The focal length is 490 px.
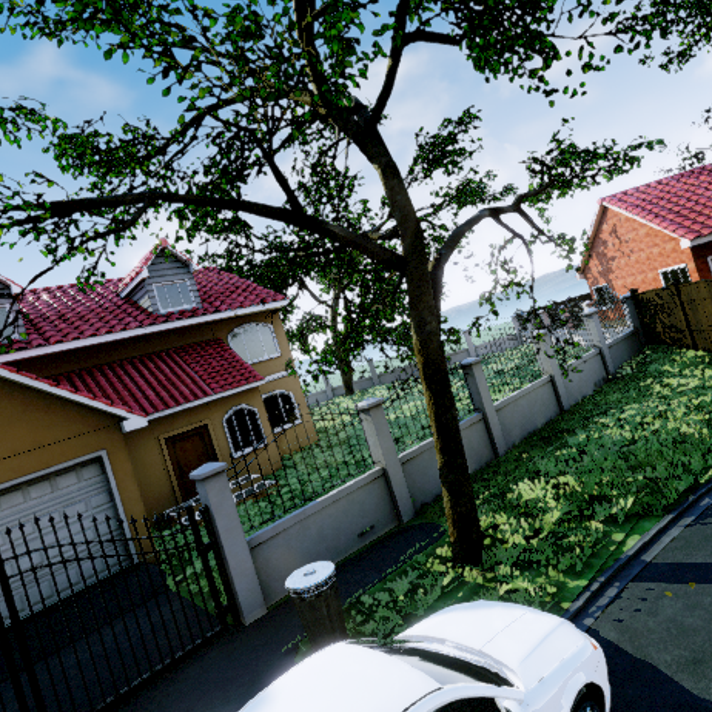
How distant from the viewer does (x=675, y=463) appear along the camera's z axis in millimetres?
9364

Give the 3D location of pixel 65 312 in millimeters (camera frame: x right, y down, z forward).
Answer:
(-10468, -1577, 17349)

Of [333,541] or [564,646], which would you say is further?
[333,541]

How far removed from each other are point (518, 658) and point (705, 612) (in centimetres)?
268

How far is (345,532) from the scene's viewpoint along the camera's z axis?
366 inches

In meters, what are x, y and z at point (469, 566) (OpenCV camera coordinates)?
(1.63, 3.06, 7.32)

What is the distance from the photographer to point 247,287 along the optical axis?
21803 mm

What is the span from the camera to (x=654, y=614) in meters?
5.59

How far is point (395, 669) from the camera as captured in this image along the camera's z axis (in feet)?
12.1

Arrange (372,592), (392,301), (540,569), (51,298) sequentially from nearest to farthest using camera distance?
(540,569) → (372,592) → (392,301) → (51,298)

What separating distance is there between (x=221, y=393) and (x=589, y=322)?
42.5ft

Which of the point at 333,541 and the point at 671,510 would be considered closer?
the point at 671,510

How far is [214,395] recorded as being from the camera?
16.4 meters

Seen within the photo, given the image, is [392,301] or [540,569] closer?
[540,569]

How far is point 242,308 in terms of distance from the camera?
64.3ft

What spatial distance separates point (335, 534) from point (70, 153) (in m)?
9.59

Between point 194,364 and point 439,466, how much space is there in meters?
12.1

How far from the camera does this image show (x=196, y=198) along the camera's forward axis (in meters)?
8.28

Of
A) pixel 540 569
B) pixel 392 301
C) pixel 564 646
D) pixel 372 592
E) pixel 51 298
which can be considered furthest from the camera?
pixel 51 298

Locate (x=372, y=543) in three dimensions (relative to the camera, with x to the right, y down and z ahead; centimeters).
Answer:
(29, 358, 953)

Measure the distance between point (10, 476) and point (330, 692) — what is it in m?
8.91

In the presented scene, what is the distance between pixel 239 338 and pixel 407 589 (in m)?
14.4

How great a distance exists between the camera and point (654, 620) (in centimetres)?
549
